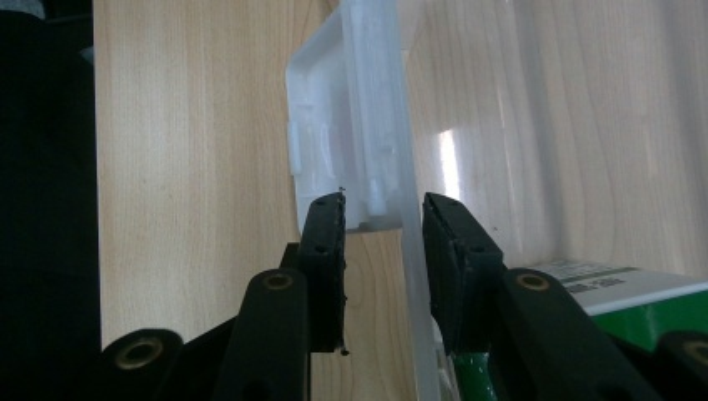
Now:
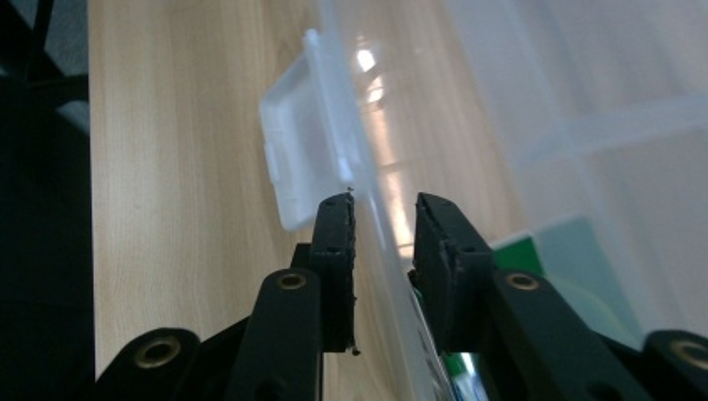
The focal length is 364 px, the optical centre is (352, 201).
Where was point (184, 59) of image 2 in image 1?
[198, 1]
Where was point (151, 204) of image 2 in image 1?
[158, 179]
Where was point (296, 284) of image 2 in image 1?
on the gripper
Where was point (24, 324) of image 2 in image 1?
[41, 289]
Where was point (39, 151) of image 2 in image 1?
[51, 103]
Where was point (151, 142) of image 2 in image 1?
[159, 105]
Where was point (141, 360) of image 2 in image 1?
on the gripper
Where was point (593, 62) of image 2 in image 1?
out of view
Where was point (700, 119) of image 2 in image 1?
out of view
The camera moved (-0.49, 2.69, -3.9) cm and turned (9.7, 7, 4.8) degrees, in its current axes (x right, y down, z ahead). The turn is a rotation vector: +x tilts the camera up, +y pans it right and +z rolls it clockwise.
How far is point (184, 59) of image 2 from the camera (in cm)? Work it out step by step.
Match in image 1: (198, 1)
Lens distortion: small
With the camera's turn undone = (198, 1) rotated by (-9.7, -7, -4.8) degrees = (142, 80)
Parallax in x = 142 − 184 = -42 px
Pixels from centre = 142 − 352 = -210 px
Depth = (focal length × move right − pixels from centre × move ahead) / parallax = (364 × (-0.49) − (-210) × (-3.9)) / (-42) = (-178.36 − 819) / (-42) = -997.36 / (-42) = 23.7 cm
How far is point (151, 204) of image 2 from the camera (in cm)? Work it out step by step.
Match in image 1: (158, 179)
Lens distortion: small
With the camera's turn undone = (158, 179) rotated by (-9.7, -7, -4.8) degrees = (96, 261)
Parallax in y = 261 − 204 = 57 px
Pixels from centre = 261 − 201 = 60 px
Depth = (focal length × move down − pixels from centre × move ahead) / parallax = (364 × 2.69 − 60 × (-3.9)) / 57 = (979.16 − (-234)) / 57 = 1213.16 / 57 = 21.3 cm
